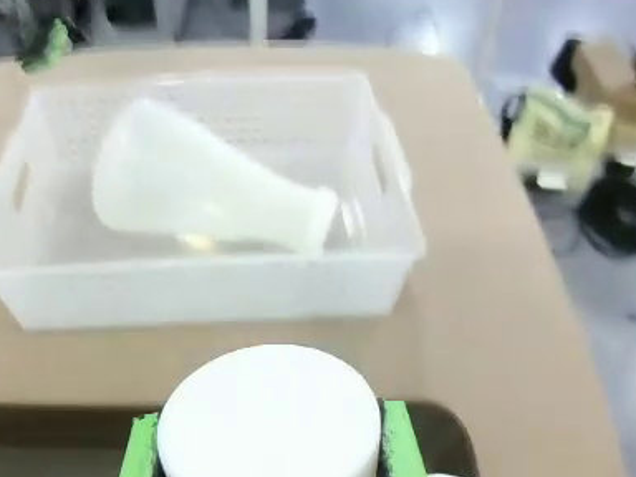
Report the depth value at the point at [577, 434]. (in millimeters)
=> around 368 mm
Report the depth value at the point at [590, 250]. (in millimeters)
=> around 1741 mm
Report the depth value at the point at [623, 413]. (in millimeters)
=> around 1353 mm
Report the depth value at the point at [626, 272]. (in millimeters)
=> around 1697 mm
